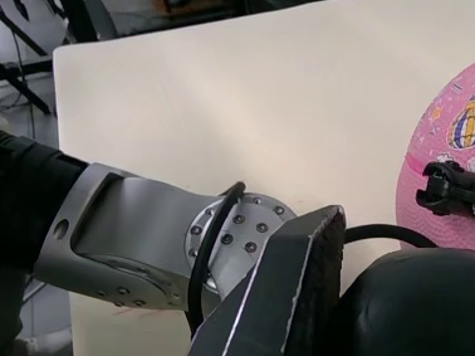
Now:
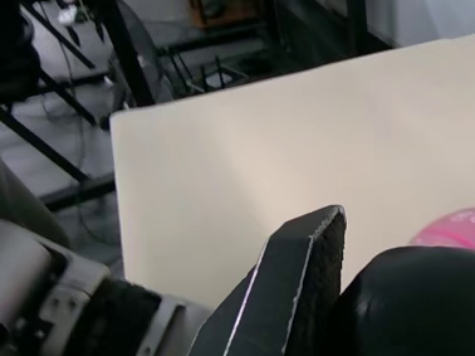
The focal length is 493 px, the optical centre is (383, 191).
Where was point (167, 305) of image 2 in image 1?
[96, 172]
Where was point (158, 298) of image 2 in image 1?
[83, 164]
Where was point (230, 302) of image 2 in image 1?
on the gripper
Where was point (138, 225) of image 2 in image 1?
[79, 148]
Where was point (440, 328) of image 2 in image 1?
on the gripper
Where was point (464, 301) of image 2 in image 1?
on the gripper
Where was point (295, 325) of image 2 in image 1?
on the gripper
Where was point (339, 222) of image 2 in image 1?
on the gripper
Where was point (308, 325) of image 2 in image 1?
on the gripper
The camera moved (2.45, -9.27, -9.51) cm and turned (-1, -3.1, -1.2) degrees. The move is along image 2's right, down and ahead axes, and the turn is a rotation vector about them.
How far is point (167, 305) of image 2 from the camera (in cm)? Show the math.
In image 1: (96, 172)
Lens distortion: small
Corrected for the turn = (96, 172) rotated by (1, 3.1, 1.2) degrees = (131, 158)
Disparity in y = 158 − 305 = -147 px
Pixels from centre = 158 − 191 = -33 px
Depth = (focal length × move down − pixels from centre × move ahead) / disparity = (493 × (-9.27) − (-33) × (-9.51)) / (-147) = (-4570.11 − 313.83) / (-147) = -4883.94 / (-147) = 33.2 cm
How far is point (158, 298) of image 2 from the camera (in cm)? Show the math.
In image 1: (83, 164)
Lens distortion: small
Corrected for the turn = (83, 164) rotated by (1, 3.1, 1.2) degrees = (119, 150)
Disparity in y = 150 − 298 = -148 px
Pixels from centre = 150 − 191 = -41 px
Depth = (focal length × move down − pixels from centre × move ahead) / disparity = (493 × (-9.27) − (-41) × (-9.51)) / (-148) = (-4570.11 − 389.91) / (-148) = -4960.02 / (-148) = 33.5 cm
